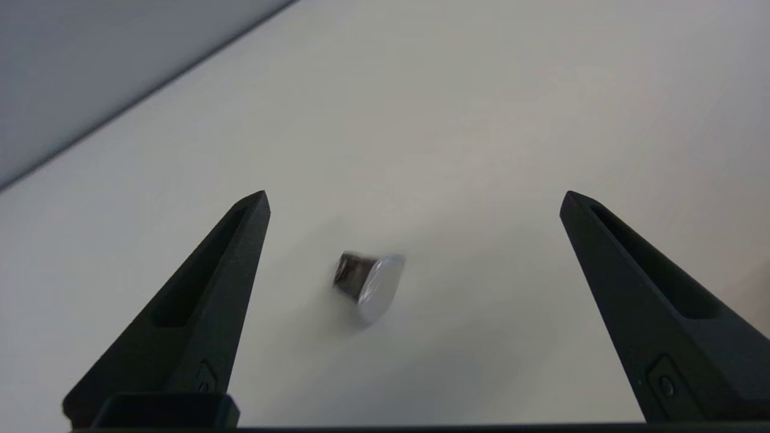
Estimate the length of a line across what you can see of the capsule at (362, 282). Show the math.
True size ~ 3.2 cm
Opposite edges: (335, 273), (395, 293)
Size in pixels = sqrt((395 - 335)**2 + (293 - 273)**2) = 63 px
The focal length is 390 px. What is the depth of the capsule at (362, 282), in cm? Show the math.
Depth = focal length * true size / size in pixels = 390 * 3.2 / 63 = 19.8 cm
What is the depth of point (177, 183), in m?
0.220
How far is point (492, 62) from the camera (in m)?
0.223
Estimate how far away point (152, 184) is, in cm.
22.0
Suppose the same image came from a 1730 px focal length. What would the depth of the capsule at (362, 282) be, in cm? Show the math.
Depth = focal length * true size / size in pixels = 1730 * 3.2 / 63 = 87.9 cm
